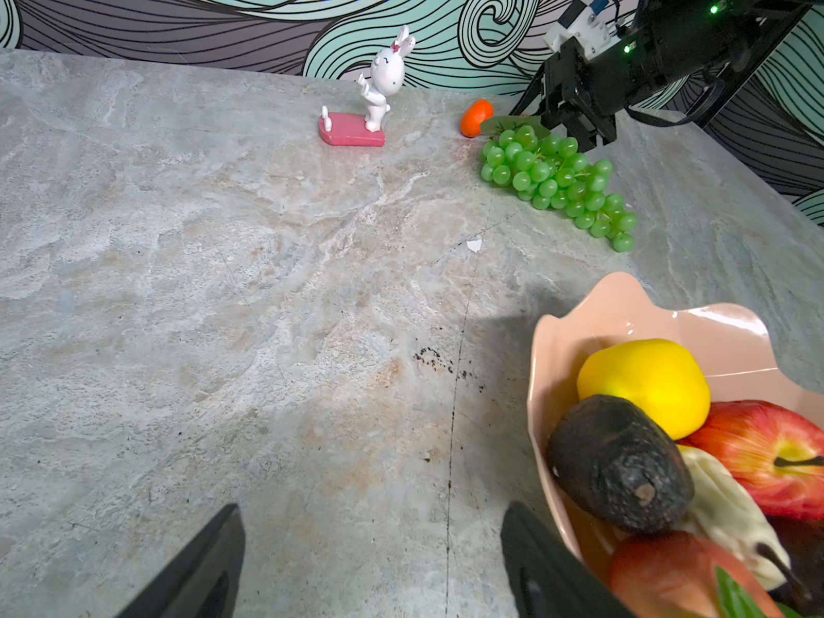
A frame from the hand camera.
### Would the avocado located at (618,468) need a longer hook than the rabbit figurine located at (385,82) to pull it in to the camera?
no

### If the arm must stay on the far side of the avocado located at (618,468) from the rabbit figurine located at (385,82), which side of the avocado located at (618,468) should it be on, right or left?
right

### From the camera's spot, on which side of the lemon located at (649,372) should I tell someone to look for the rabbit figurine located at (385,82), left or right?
left

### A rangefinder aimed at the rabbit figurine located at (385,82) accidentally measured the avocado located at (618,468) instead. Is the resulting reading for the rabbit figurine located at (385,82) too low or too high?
too low

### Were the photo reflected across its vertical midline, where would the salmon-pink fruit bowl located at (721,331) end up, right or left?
left

